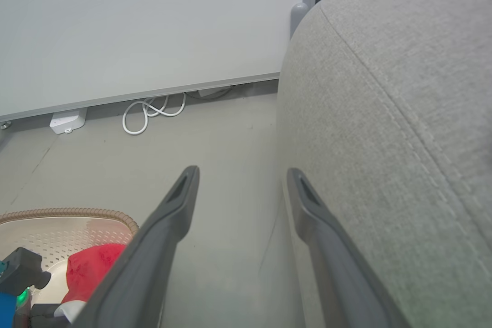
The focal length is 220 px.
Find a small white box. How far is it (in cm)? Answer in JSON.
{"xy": [68, 120], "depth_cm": 67.1}
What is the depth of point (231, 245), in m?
0.41
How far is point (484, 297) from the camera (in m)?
0.06
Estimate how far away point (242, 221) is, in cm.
44.2
